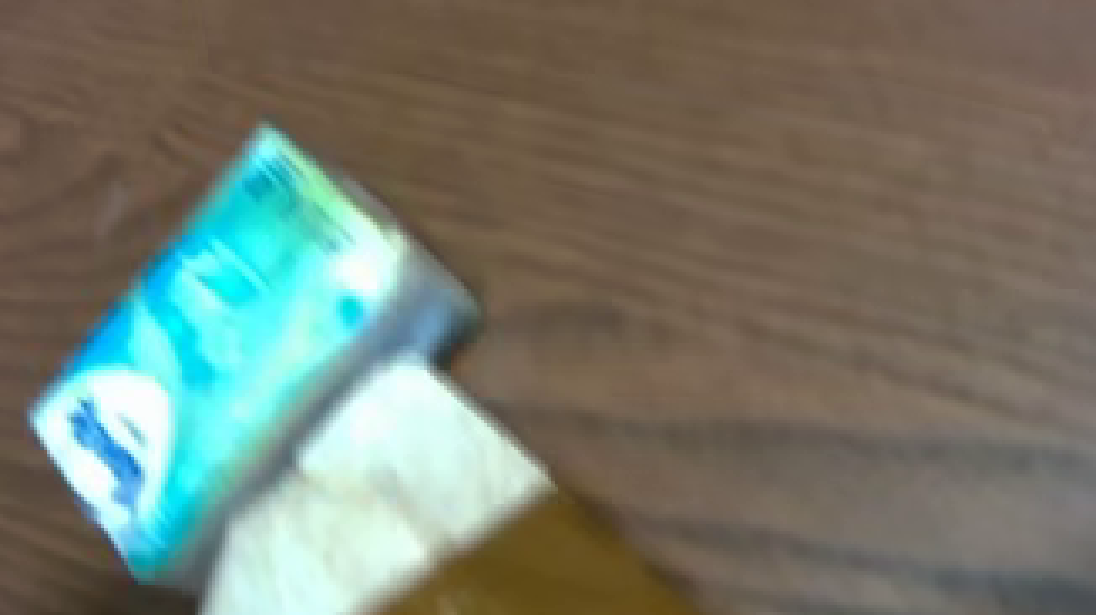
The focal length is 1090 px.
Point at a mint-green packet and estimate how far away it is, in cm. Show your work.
Position in the image: (294, 290)
Opposite edges: (89, 505), (381, 213)
Apparent size = √((381 − 89)² + (505 − 213)²) = 413 px
True size ≈ 7.4 cm
Distance = focal length × true size ÷ apparent size = 1090 × 7.4 ÷ 413 = 19.5 cm
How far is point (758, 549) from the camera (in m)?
0.170
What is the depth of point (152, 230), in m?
0.248
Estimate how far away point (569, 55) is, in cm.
21.4
